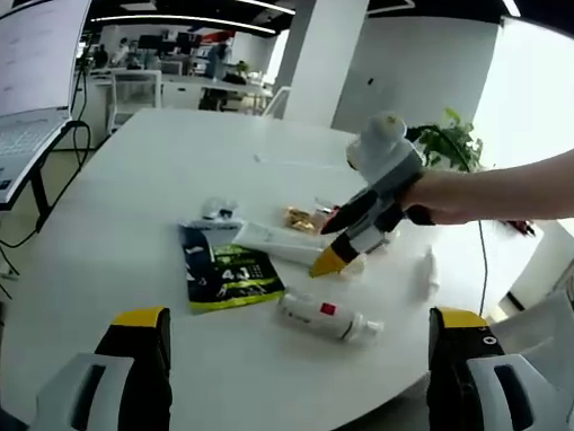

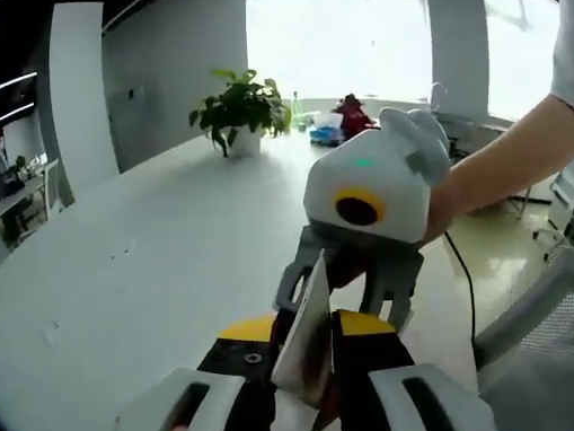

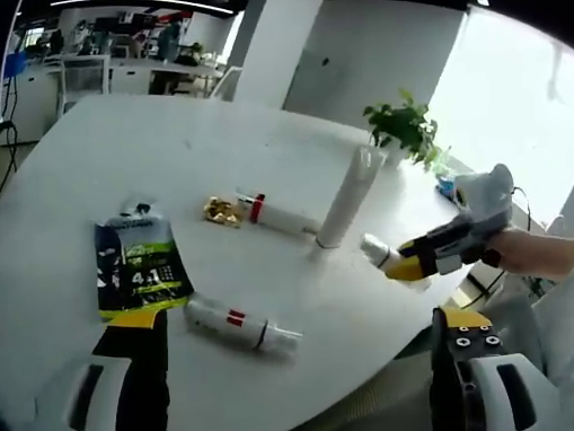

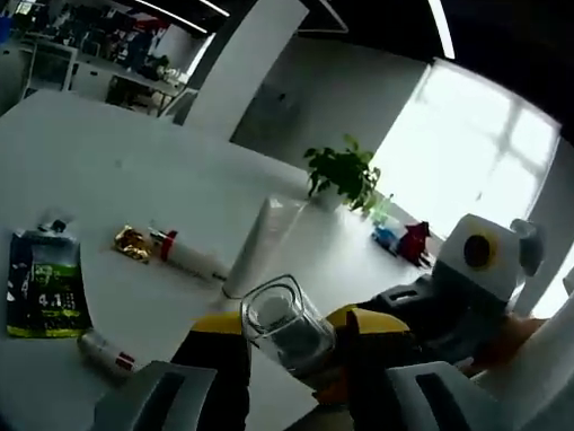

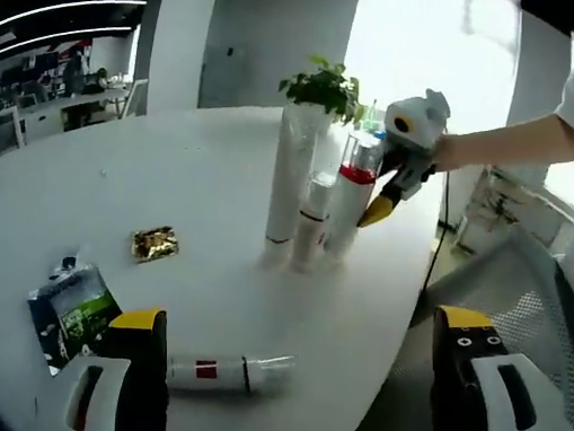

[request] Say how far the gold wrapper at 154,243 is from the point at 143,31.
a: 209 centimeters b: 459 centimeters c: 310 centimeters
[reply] c
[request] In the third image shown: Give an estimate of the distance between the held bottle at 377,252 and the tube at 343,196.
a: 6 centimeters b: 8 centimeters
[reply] b
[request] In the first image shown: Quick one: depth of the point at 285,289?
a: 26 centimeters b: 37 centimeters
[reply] a
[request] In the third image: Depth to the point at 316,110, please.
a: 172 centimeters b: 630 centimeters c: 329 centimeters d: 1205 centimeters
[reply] c
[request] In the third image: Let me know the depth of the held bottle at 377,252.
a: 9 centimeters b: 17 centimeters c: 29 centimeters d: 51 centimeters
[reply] c
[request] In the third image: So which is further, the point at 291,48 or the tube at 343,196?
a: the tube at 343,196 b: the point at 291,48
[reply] b
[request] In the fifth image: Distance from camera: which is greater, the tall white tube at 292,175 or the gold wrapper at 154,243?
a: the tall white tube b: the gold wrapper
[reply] b
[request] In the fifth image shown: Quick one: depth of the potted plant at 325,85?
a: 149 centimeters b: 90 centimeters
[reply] b
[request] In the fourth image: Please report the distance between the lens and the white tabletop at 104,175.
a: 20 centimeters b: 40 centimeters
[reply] b
